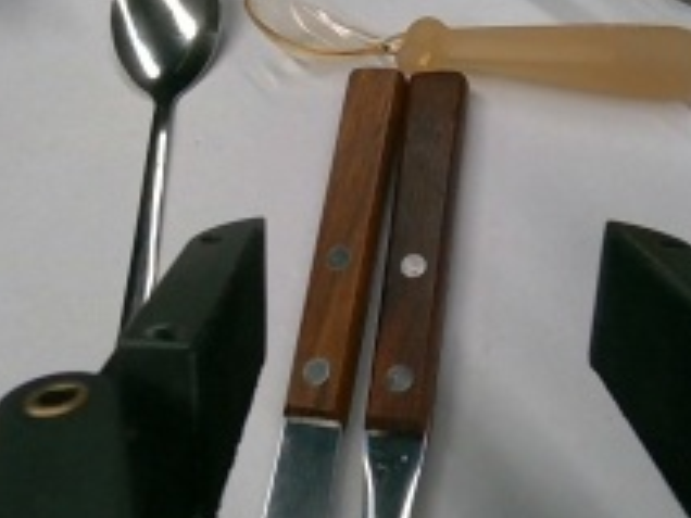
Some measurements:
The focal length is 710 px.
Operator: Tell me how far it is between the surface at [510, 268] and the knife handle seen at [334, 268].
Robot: ~41 millimeters
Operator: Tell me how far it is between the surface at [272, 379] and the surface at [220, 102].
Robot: ~91 millimeters
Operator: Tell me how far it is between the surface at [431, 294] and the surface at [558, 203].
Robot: ~43 millimeters
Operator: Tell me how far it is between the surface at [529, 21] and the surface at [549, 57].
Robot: ~29 millimeters
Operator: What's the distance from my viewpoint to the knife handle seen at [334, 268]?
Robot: ~164 millimeters
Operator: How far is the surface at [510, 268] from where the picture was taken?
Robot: ~166 millimeters
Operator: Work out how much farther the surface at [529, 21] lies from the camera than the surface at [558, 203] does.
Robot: ~32 millimeters
